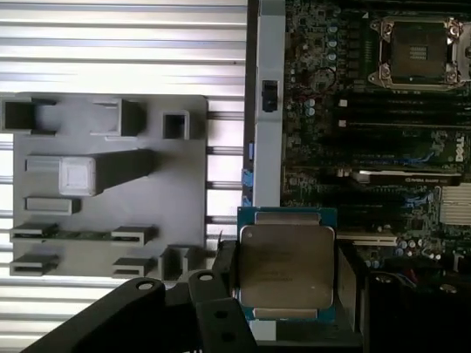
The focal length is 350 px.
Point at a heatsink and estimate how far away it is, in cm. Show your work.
Location: (463, 200)
Edges: (462, 183), (462, 225)
Span in pixels = 225 - 183 = 42 px
True span ≈ 4.5 cm
Depth = focal length * true span / span in pixels = 350 * 4.5 / 42 = 37.5 cm
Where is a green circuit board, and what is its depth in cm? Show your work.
Location: (401, 130)
Edges: (409, 10), (409, 255)
Span in pixels = 255 - 10 = 245 px
True span ≈ 25.9 cm
Depth = focal length * true span / span in pixels = 350 * 25.9 / 245 = 37.0 cm
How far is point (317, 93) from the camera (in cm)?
36.3
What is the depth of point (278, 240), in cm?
15.6
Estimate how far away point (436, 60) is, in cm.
36.0
